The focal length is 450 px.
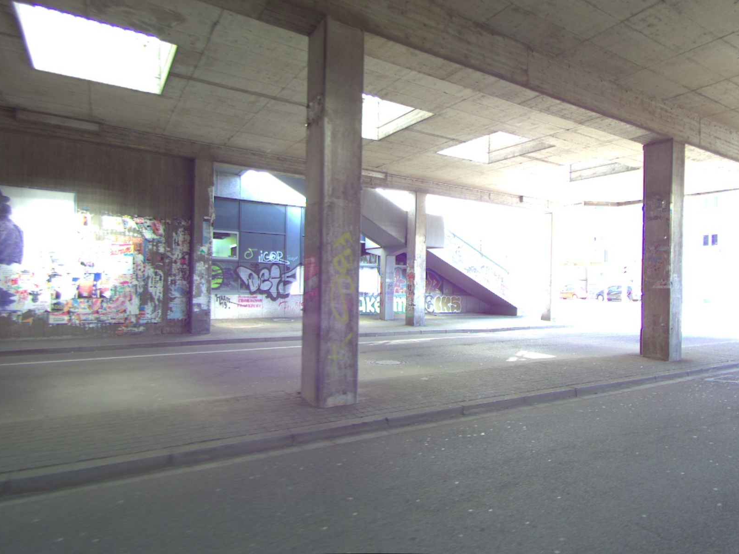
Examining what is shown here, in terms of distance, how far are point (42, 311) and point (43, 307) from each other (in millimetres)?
90

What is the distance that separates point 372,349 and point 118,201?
7.18 m

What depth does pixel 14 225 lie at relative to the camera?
10.2 m

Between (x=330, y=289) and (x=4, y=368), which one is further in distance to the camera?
(x=4, y=368)

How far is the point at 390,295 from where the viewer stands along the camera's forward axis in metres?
19.4

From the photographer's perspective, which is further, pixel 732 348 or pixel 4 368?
pixel 732 348

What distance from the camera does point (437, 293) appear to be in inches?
814

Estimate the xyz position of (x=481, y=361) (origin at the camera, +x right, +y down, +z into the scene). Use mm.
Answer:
(2014, 1464, 8171)

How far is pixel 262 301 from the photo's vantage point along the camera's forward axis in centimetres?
1663

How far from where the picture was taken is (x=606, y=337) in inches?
490

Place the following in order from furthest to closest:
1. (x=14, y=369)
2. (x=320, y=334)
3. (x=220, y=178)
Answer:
1. (x=220, y=178)
2. (x=14, y=369)
3. (x=320, y=334)

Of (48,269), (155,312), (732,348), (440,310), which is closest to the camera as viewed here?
(732,348)

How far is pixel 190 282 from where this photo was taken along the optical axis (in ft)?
39.1

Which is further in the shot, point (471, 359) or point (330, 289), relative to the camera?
point (471, 359)

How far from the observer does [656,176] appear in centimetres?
860

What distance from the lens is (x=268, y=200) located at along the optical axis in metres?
16.6

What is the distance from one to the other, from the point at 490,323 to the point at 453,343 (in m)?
5.71

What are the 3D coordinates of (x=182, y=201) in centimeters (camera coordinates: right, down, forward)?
(-489, -191, 1200)

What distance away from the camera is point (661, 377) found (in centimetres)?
701

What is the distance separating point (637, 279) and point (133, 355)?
9939 mm

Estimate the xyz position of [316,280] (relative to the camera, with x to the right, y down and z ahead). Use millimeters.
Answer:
(-562, 40, 4831)

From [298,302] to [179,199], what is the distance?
27.1 ft

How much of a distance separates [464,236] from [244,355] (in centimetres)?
1490
